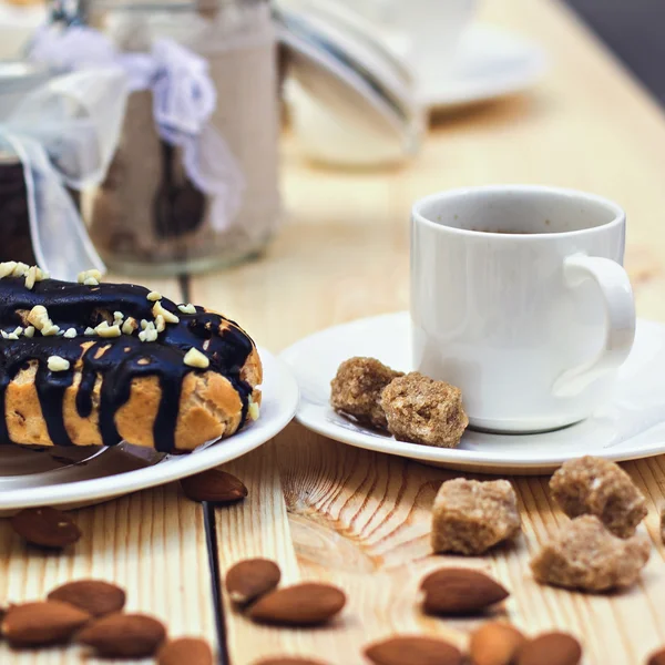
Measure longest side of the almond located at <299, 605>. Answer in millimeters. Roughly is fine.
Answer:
22
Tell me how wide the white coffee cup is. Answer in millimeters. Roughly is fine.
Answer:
59
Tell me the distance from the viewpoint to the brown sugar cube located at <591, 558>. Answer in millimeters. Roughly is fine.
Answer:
387
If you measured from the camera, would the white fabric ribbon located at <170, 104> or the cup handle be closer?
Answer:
cup handle
